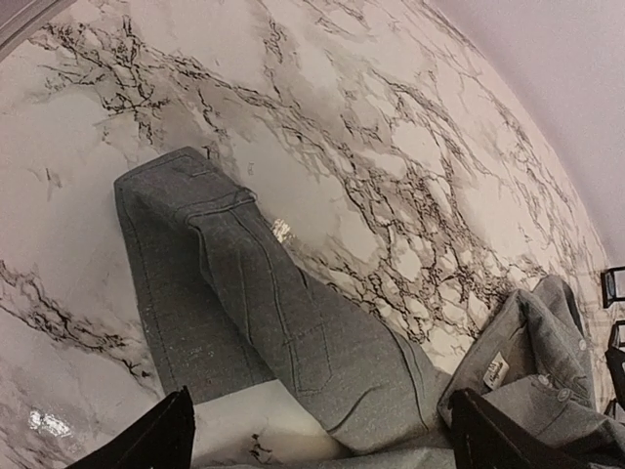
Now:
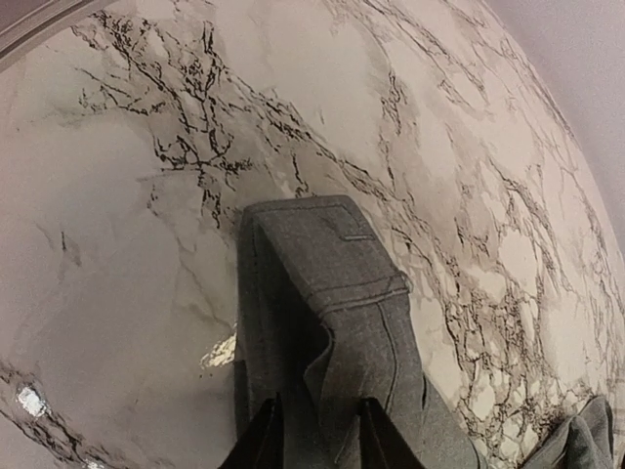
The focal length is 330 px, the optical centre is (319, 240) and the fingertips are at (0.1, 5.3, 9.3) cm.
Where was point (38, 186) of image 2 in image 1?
[25, 144]
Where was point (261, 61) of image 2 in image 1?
[167, 33]
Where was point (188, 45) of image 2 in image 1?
[114, 34]
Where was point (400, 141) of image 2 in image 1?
[283, 66]
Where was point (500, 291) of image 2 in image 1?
[400, 170]
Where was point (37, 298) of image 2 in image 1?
[33, 214]
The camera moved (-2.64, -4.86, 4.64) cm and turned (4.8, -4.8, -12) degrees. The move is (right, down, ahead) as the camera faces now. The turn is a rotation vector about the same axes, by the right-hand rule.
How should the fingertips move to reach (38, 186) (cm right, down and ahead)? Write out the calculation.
Match in image 1: (25, 144)
Lens distortion: too large to triangulate
Depth by eye ≈ 8.8 cm
Right of the camera ≈ -10.1 cm
Down from the camera ≈ -2.0 cm
From the fingertips = (right, down, depth) - fingertips = (-10.1, -2.0, 8.8) - (0.1, 5.3, 9.3) = (-10.2, -7.3, -0.5) cm
Between the fingers? no
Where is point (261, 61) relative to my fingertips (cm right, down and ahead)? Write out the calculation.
Match in image 1: (167, 33)
Lens distortion: too large to triangulate
Depth by eye ≈ 13.5 cm
Right of the camera ≈ -2.7 cm
Down from the camera ≈ -8.3 cm
From the fingertips = (right, down, depth) - fingertips = (-2.7, -8.3, 13.5) - (0.1, 5.3, 9.3) = (-2.8, -13.6, 4.2) cm
Between the fingers? no
